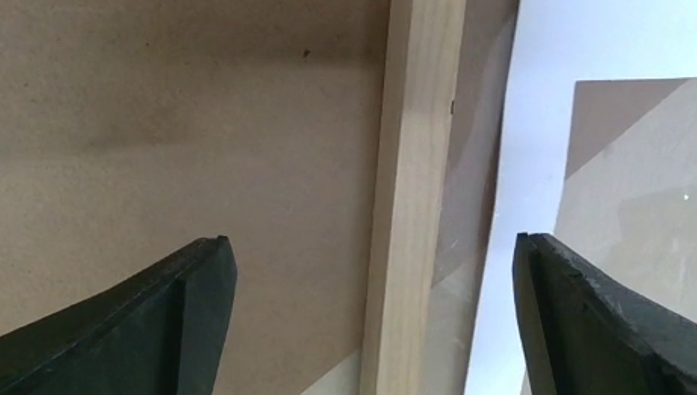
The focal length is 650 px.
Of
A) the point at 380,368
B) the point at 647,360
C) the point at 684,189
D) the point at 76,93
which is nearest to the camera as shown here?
the point at 647,360

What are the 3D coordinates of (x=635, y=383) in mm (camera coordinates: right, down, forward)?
(36, 23, 80)

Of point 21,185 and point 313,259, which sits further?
point 313,259

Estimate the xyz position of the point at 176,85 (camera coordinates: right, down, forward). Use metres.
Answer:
(-0.044, -0.029, 0.172)

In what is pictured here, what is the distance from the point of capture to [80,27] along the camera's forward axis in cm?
15.9

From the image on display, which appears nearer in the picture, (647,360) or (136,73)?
(647,360)

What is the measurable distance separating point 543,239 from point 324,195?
0.078m

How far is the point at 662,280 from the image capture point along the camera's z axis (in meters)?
0.266

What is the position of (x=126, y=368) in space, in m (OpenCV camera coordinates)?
(-0.031, 0.024, 0.098)

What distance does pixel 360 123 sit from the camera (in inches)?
7.57

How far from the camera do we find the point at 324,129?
189mm

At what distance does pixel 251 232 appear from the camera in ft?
0.648

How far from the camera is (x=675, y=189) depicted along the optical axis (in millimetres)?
244

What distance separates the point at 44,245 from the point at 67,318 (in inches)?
3.59

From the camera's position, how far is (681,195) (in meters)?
0.247

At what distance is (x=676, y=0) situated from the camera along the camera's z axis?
0.665 feet

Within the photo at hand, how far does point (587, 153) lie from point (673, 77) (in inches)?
1.64

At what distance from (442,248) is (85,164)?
0.113 meters

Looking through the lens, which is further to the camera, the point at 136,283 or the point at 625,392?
the point at 136,283

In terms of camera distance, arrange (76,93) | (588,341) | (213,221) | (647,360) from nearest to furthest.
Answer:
(647,360) < (588,341) < (76,93) < (213,221)

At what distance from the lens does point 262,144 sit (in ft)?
0.610

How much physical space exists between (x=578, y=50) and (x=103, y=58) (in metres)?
0.140

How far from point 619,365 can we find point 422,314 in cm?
12.8
